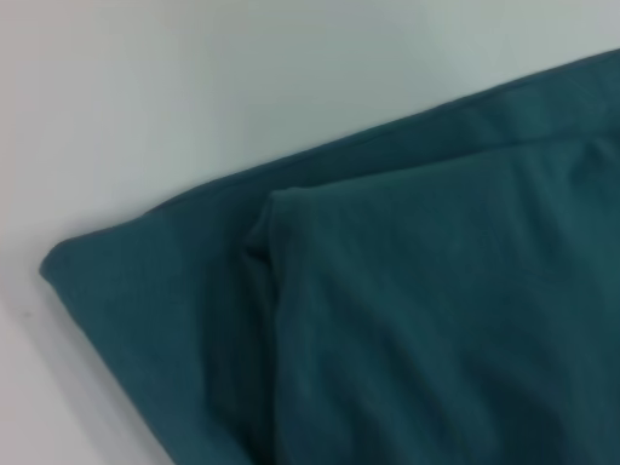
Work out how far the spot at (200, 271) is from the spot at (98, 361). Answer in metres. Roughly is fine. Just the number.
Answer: 0.04
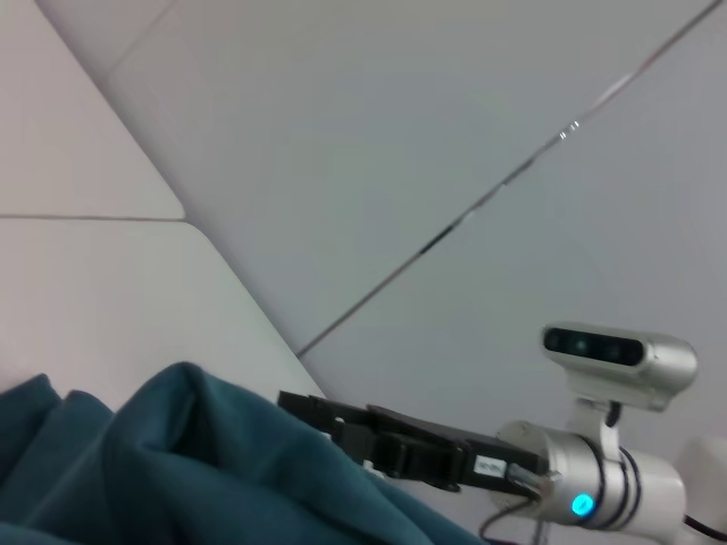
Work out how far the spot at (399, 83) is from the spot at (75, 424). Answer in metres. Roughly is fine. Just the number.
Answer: 0.46
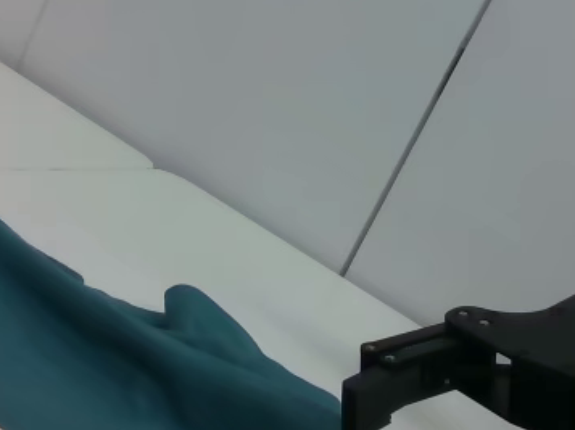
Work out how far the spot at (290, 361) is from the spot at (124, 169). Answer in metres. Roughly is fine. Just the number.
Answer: 0.28
